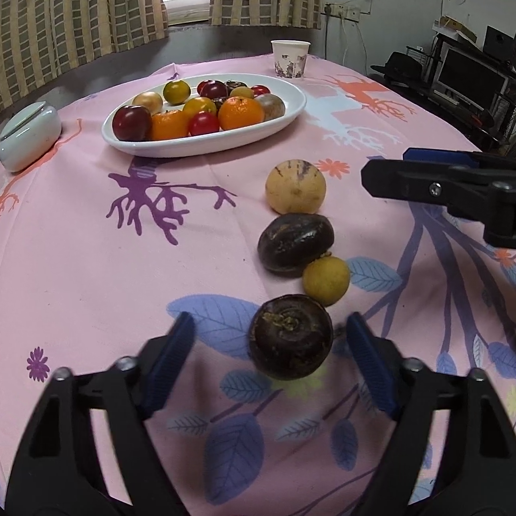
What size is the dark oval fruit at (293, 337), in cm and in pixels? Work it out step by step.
Actual span ≈ 4.1 cm
Opposite edges: (248, 337), (333, 337)
Apparent span = 333 − 248 = 85 px
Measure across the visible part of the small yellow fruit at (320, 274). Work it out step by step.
Actual span ≈ 2.5 cm
Opposite edges: (307, 266), (346, 291)
Apparent span = √((346 − 307)² + (291 − 266)²) = 46 px
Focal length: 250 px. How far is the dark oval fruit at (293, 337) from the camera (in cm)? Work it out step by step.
Depth = focal length × actual span / apparent span = 250 × 4.1 / 85 = 12.1 cm
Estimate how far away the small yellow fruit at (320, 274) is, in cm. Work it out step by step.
Depth = focal length × actual span / apparent span = 250 × 2.5 / 46 = 13.6 cm
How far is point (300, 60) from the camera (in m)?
0.35
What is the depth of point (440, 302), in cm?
13.9
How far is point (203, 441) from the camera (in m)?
0.09
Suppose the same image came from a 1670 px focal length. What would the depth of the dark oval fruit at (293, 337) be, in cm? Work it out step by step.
Depth = focal length × actual span / apparent span = 1670 × 4.1 / 85 = 80.6 cm
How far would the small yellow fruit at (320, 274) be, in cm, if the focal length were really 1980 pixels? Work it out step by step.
Depth = focal length × actual span / apparent span = 1980 × 2.5 / 46 = 107.6 cm
